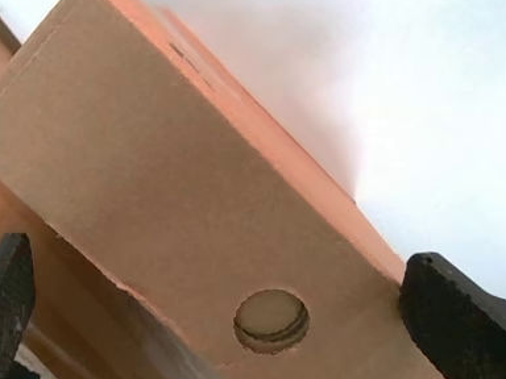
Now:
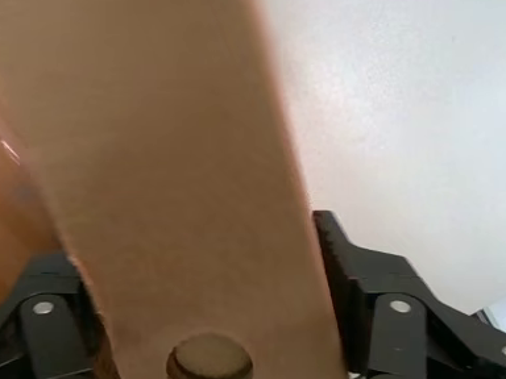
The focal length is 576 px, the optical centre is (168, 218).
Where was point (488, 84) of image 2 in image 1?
[503, 118]
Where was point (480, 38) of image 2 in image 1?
[495, 75]
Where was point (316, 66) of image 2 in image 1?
[338, 101]
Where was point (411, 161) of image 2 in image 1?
[430, 189]
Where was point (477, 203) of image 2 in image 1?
[495, 229]
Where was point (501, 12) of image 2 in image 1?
out of view
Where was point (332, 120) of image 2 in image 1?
[353, 151]
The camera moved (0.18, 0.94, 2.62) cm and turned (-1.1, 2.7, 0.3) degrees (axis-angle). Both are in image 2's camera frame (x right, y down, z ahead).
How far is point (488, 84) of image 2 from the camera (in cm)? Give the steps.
Match in image 1: (503, 118)
Lens distortion: small
Corrected for the turn = (503, 118) rotated by (1.1, -2.7, -0.3) degrees = (468, 108)
Parallax in y = 108 − 84 = 24 px
Pixels from centre = 108 − 218 = -110 px
Depth = (focal length × move down − pixels from centre × move ahead) / parallax = (576 × 0.94 − (-110) × 2.62) / 24 = (541.44 − (-288.2)) / 24 = 829.64 / 24 = 34.6 cm
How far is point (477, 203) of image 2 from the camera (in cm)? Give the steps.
Match in image 1: (495, 229)
Lens distortion: small
Corrected for the turn = (495, 229) rotated by (1.1, -2.7, -0.3) degrees = (460, 216)
Parallax in x = 460 − 477 = -17 px
Pixels from centre = 460 − 168 = 292 px
Depth = (focal length × move right − pixels from centre × move ahead) / parallax = (576 × 0.18 − 292 × 2.62) / (-17) = (103.68 − 765.04) / (-17) = -661.36 / (-17) = 38.9 cm
